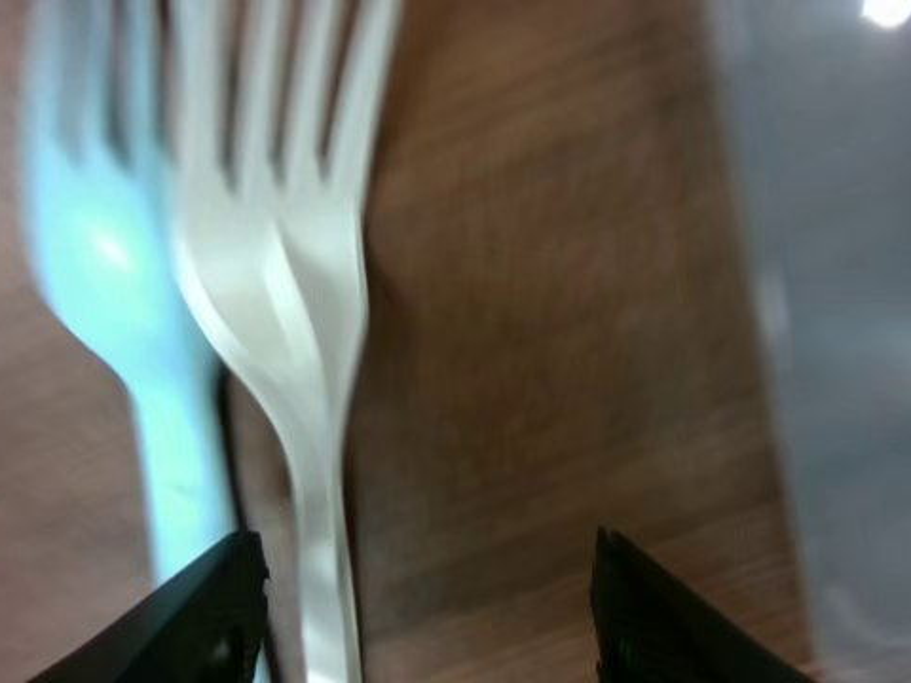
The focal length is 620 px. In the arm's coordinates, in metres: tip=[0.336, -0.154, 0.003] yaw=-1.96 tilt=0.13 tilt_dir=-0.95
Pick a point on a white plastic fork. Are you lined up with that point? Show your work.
White plastic fork: pixel (268, 236)
Going straight down, the gripper lands at: (420, 498)
Error right in the image: about -0.020 m
Error up in the image: about 0.049 m
Image right, in the arm's axes = (cos(yaw), sin(yaw)) = (cos(-1.96), sin(-1.96)) = (-0.379, -0.925)
Image up, in the arm's axes = (-sin(yaw), cos(yaw)) = (0.925, -0.379)
Move = error right * image right + error up * image up = -0.020 * (-0.379, -0.925) + 0.049 * (0.925, -0.379) = (0.053, 0.000) m
New position = tip + move = (0.336, -0.154) + (0.053, 0.000) = (0.389, -0.154) m
Length of the move = sqrt(0.053^2 + 0.000^2) = 0.053 m
Lined up (within 0.02 m)? 0.053 >= 0.02, so no
